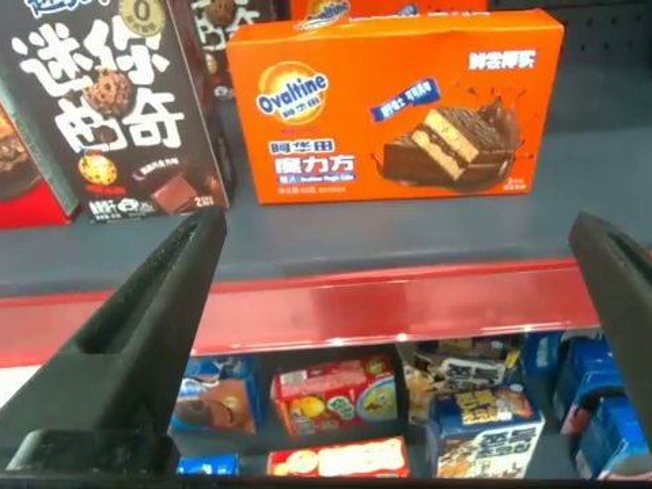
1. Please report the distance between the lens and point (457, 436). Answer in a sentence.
From the lens, point (457, 436) is about 42.4 centimeters away.
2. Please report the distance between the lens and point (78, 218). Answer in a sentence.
From the lens, point (78, 218) is about 31.3 centimeters away.
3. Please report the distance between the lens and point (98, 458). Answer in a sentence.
From the lens, point (98, 458) is about 6.6 centimeters away.
